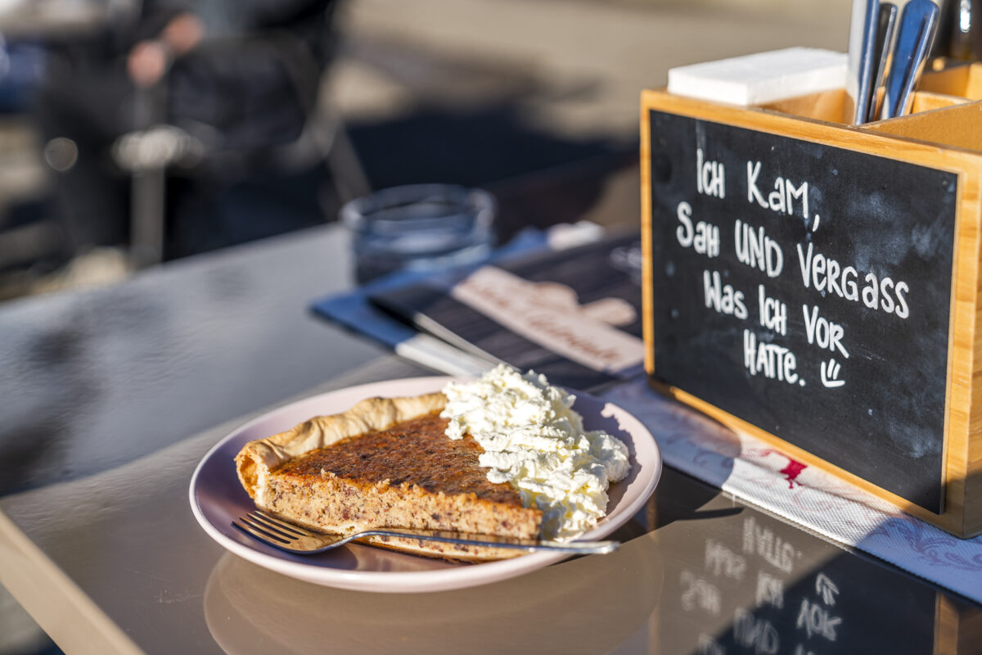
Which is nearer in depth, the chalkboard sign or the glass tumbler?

The chalkboard sign, by the look of it.

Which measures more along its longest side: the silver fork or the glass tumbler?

The silver fork, in real size.

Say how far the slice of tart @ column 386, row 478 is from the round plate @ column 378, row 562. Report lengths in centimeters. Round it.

It comes to 4 centimetres.

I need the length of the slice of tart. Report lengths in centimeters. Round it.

Probably 13 centimetres.

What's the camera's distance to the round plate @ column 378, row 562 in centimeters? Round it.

I'd estimate 62 centimetres.

